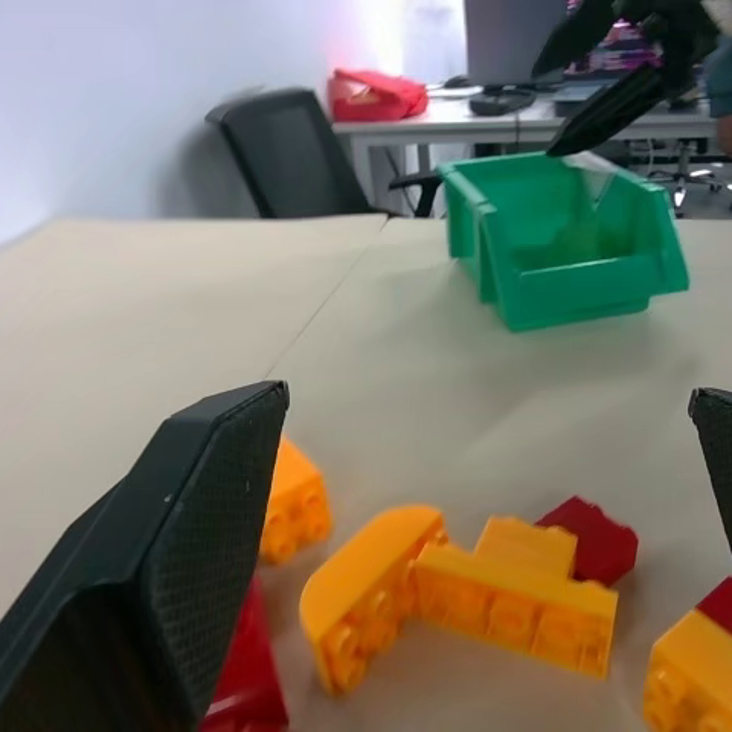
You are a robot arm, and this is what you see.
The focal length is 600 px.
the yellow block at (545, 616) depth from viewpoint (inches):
7.7
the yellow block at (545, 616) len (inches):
2.6
